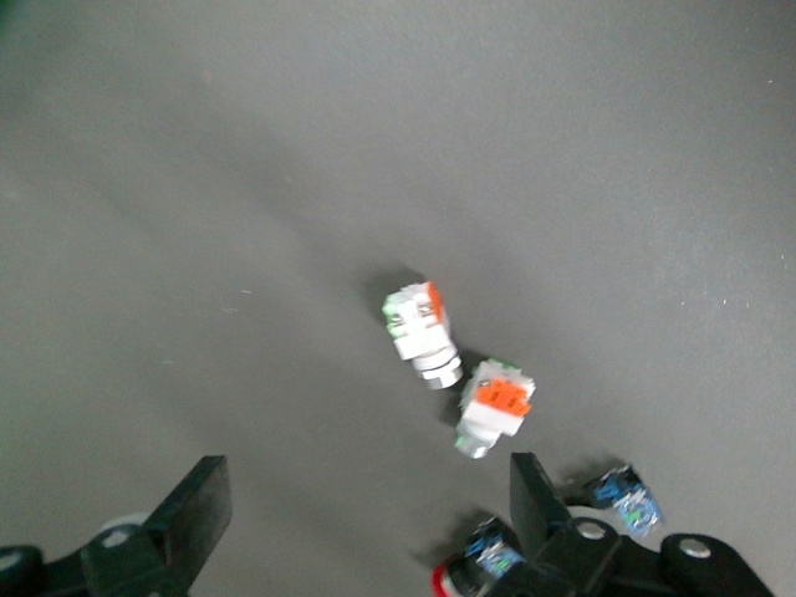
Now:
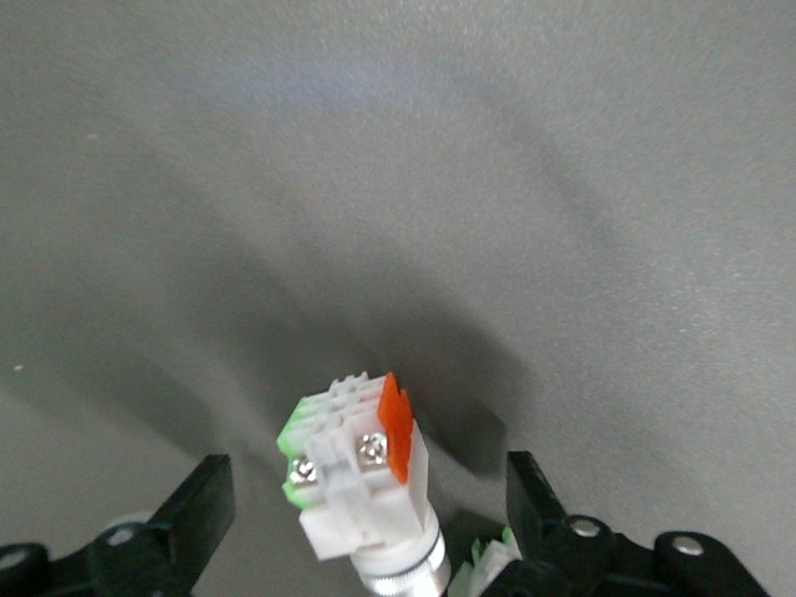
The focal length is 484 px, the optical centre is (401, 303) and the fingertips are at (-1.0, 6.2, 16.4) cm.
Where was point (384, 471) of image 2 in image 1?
[431, 316]
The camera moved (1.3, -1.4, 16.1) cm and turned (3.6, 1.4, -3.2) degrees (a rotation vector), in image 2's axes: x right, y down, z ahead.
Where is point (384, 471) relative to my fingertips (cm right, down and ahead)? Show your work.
In image 1: (431, 316)
Lens distortion: small
Without the rotation = (431, 316) rotated by (-3.6, -1.4, 3.2) degrees = (418, 348)
Disparity in y = 348 - 471 = -123 px
Pixels from centre = 348 - 303 = 45 px
Depth = (focal length × move down - pixels from centre × move ahead) / disparity = (484 × (-1.4) - 45 × 16.1) / (-123) = (-677.6 - 724.5) / (-123) = -1402.1 / (-123) = 11.4 cm
Right of the camera = (x - centre x) × depth / focal length = (384 - 401) × 11.4 / 484 = -0.4 cm
Down from the camera = (y - centre y) × depth / focal length = (471 - 303) × 11.4 / 484 = 4.0 cm
From the fingertips = (right, down, depth) - fingertips = (-0.4, 4.0, 11.4) - (-1.0, 6.2, 16.4) = (0.6, -2.2, -5.0) cm
If I closed now, would that point be between the fingertips? no
